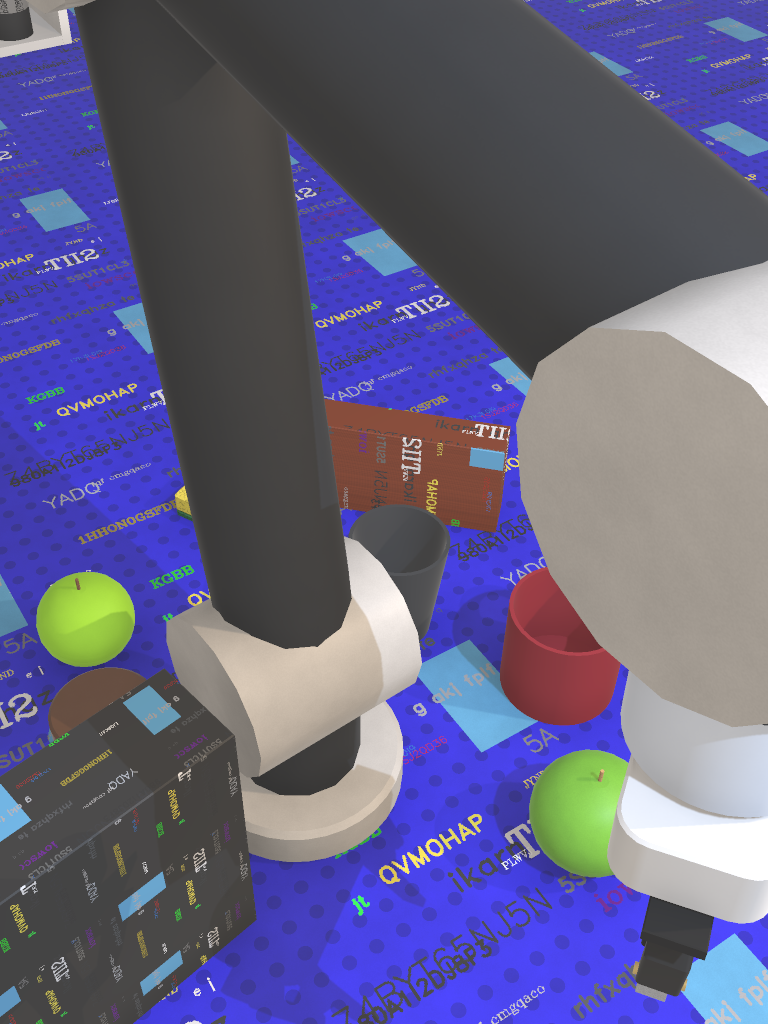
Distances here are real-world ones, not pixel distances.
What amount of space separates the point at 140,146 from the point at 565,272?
26.5 cm

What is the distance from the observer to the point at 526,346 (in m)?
0.334

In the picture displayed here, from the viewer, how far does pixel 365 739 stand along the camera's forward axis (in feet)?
2.593

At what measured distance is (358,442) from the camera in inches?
37.59

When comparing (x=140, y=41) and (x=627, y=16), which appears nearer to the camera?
(x=140, y=41)

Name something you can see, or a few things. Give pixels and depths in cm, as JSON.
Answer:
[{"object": "mug", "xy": [548, 670], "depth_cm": 80.7}]

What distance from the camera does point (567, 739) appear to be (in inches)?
32.90

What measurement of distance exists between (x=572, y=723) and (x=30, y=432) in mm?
574

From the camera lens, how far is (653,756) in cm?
37.7

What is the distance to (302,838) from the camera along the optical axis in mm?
738

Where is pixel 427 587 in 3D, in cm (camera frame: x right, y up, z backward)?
(3.2, -5.6, -84.6)

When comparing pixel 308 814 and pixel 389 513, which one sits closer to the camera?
pixel 308 814

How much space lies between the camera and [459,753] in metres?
0.825

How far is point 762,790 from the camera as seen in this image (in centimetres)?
36.2

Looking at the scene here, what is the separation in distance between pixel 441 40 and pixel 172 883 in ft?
1.529

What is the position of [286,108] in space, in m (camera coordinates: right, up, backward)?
(-0.033, 0.136, -0.387)

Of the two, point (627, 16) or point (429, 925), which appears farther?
point (627, 16)

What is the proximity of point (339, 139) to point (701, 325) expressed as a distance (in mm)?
155
